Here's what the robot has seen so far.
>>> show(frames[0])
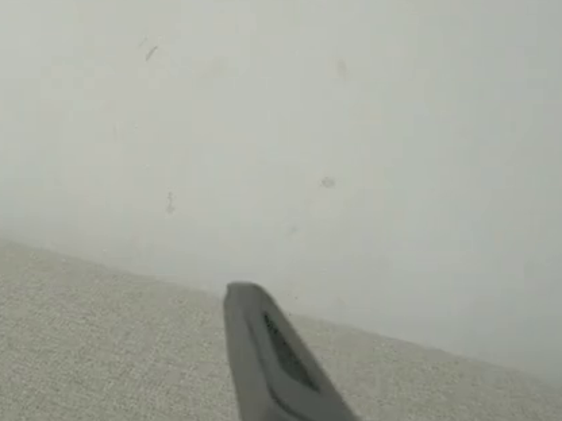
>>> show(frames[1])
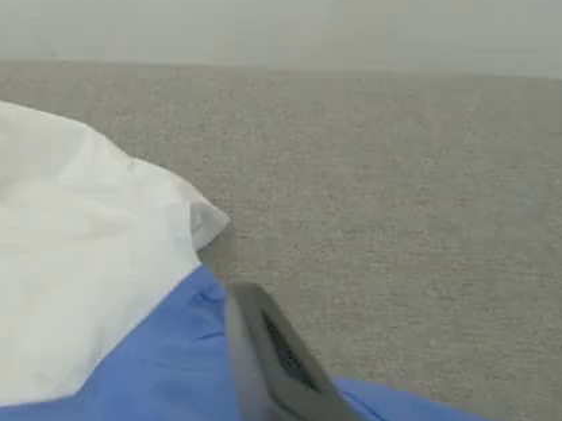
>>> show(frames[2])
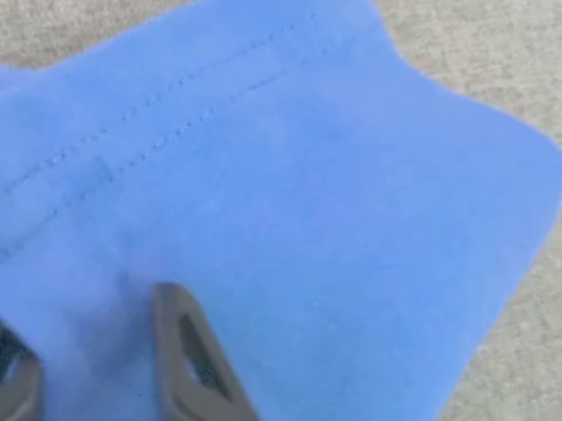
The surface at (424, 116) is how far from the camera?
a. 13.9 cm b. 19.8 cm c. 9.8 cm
a
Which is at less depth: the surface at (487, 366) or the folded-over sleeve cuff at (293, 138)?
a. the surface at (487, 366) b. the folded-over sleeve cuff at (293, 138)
b
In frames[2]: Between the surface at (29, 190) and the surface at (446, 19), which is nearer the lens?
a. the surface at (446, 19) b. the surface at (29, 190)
b
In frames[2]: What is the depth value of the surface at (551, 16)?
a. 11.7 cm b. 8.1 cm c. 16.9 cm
c
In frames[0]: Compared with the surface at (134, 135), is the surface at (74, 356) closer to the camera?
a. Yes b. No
a
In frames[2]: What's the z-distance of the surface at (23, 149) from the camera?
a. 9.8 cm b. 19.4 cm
a
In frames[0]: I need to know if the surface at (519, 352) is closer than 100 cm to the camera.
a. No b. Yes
b
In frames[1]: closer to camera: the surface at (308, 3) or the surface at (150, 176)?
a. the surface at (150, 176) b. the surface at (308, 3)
a
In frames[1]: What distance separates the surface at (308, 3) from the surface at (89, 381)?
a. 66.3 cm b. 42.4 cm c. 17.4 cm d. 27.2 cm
b
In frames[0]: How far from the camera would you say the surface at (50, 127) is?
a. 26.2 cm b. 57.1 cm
b
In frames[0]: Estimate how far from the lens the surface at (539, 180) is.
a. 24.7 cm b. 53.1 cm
b
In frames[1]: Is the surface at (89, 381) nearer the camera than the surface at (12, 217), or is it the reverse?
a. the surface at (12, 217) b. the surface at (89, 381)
b
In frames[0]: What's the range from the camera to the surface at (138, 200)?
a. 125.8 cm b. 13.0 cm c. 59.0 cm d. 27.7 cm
c
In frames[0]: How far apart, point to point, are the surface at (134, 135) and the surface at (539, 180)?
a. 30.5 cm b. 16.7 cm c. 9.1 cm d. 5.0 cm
a
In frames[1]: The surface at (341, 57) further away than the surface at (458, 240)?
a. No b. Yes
b
